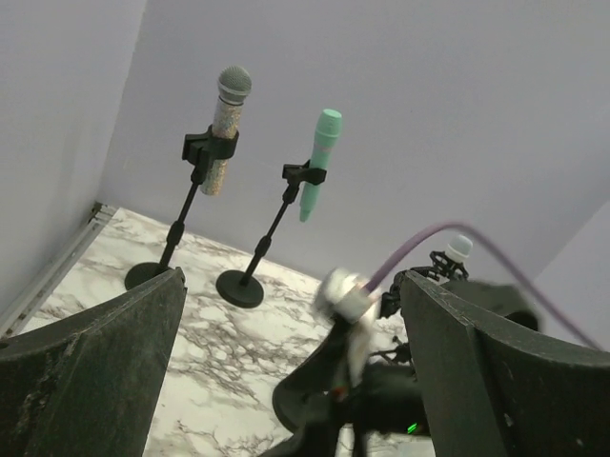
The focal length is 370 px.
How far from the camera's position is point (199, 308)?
729 millimetres

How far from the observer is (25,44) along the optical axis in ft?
1.22

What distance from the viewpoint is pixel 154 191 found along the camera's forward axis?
878 millimetres

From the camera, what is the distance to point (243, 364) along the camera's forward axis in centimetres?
66.9

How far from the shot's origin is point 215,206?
0.91 m

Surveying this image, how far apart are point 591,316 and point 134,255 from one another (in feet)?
3.60

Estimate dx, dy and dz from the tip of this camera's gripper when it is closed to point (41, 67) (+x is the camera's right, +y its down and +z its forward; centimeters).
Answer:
(-29.4, -20.6, 26.7)

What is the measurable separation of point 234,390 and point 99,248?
0.39 metres

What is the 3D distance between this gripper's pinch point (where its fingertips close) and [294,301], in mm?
764

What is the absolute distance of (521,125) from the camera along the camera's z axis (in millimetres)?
871

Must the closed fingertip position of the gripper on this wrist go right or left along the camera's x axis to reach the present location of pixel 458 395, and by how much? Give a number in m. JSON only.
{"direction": "right", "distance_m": 0.044}

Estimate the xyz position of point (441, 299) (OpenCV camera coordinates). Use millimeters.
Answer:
(39, 20, 109)

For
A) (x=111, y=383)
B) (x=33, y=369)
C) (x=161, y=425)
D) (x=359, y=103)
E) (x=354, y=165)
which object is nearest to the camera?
(x=33, y=369)

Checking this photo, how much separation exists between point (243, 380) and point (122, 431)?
0.58m

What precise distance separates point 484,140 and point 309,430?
0.83 m

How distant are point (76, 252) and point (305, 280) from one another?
534mm

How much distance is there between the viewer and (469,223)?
100.1 centimetres

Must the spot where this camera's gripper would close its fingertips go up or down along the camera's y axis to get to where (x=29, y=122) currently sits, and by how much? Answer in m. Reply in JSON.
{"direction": "up", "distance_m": 0.149}

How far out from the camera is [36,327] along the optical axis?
542 mm

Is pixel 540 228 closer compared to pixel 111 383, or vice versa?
pixel 111 383

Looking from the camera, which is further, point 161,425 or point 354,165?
point 354,165

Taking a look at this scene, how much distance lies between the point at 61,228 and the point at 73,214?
5.7 cm

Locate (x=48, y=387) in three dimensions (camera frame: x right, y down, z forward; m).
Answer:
(-0.049, 0.030, 0.070)

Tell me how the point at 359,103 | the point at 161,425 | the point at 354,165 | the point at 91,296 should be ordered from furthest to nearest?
1. the point at 354,165
2. the point at 359,103
3. the point at 91,296
4. the point at 161,425

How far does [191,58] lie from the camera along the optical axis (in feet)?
2.44

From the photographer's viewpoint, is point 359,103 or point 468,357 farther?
point 359,103

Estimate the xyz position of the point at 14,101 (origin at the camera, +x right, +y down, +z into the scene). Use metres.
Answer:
(-0.309, -0.139, 0.389)
